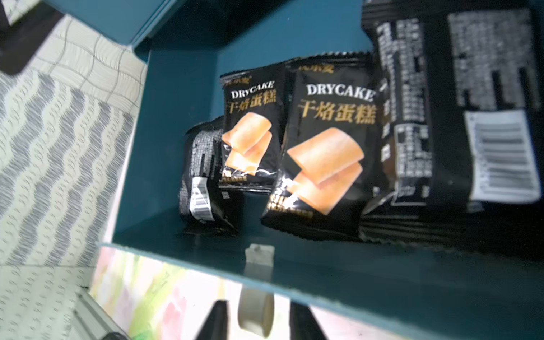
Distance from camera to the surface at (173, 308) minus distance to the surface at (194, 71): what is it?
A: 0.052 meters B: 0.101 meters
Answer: B
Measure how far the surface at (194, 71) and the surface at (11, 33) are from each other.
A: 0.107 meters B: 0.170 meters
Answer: A
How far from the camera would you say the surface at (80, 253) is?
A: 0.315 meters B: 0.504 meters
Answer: B
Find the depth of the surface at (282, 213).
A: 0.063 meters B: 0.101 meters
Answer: B
